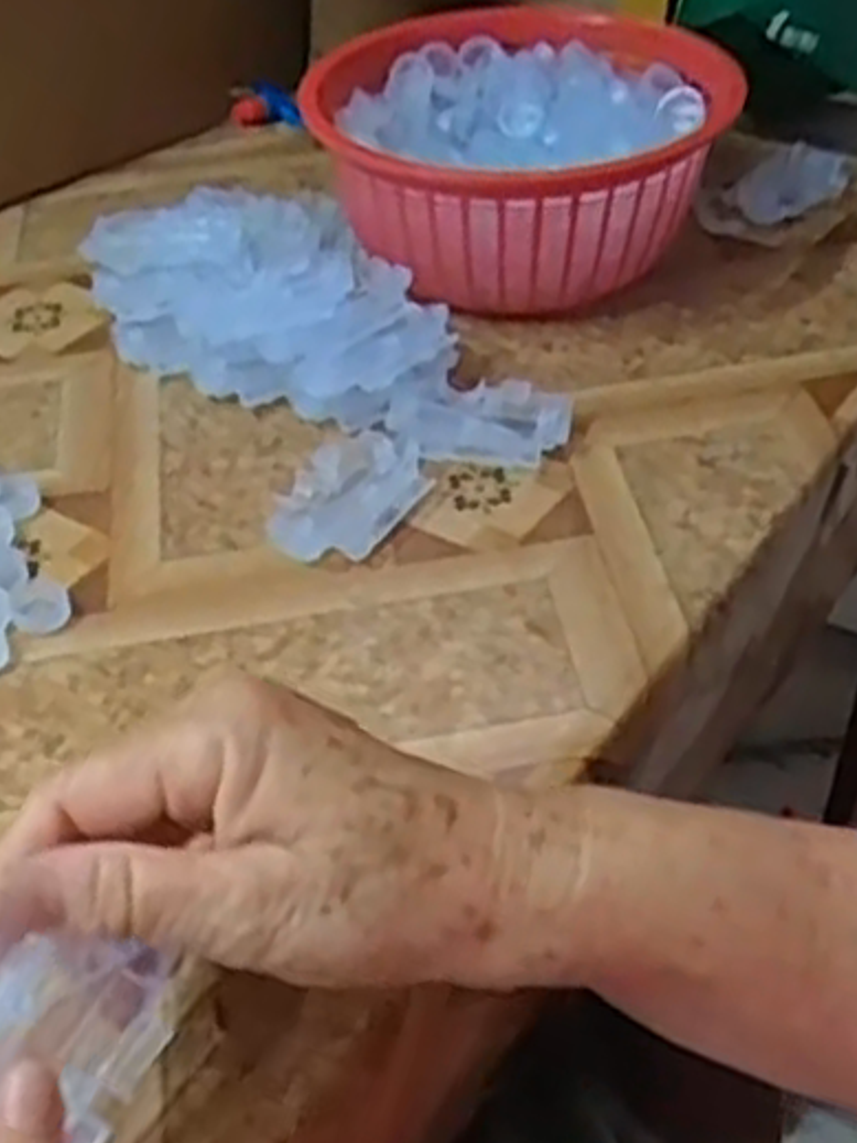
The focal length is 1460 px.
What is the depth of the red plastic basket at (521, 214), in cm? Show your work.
Edge pixels: (297, 96), (747, 96)
Real size ≈ 20.8 cm
Size in the image = 747 - 297 = 450 px
Depth = focal length * real size / size in the image = 1460 * 20.8 / 450 = 67.5 cm
